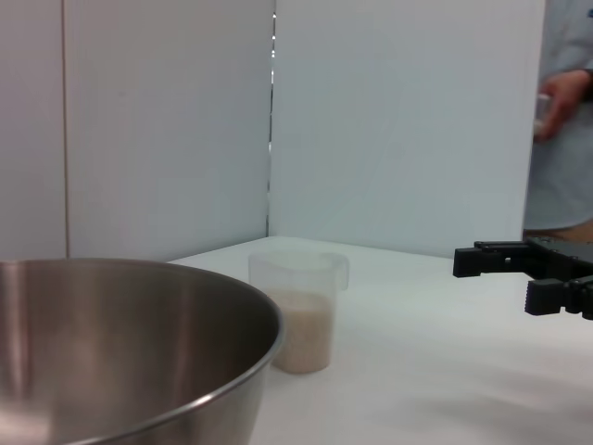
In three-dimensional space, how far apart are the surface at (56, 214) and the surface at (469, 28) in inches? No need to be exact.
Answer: Best guess: 23 inches.
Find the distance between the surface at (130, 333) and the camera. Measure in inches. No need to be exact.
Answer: The depth is 13 inches.
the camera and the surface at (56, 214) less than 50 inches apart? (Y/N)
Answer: Y.
